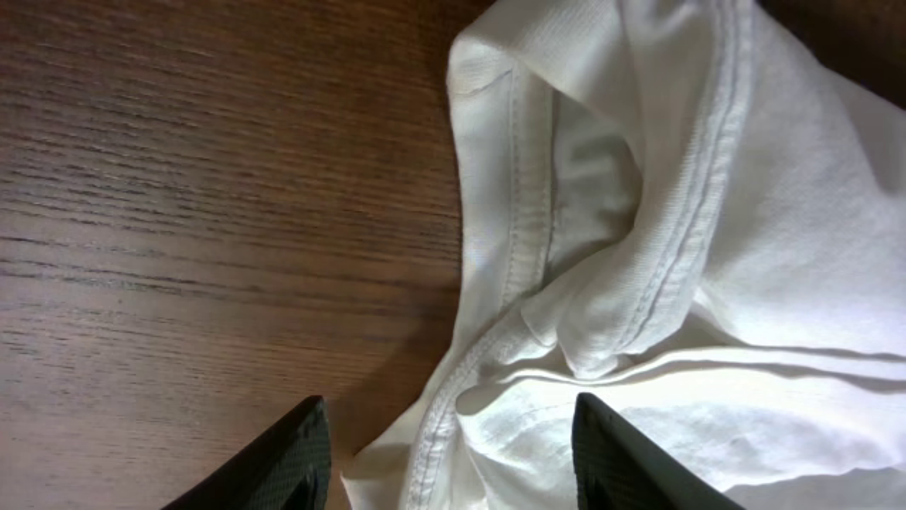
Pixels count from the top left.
You point straight at the white cloth near (684, 163) after moving 4.2 centimetres to the right and 5.1 centimetres up.
Moving straight along its axis, the tool tip reaches the level of the white cloth near (684, 163) after 1.1 centimetres.
